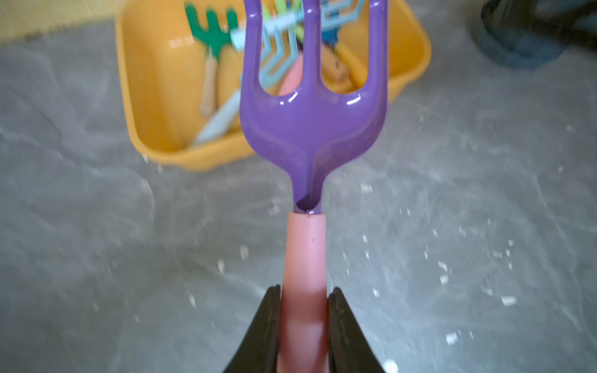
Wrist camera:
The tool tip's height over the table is 6 inches.
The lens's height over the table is 10 inches.
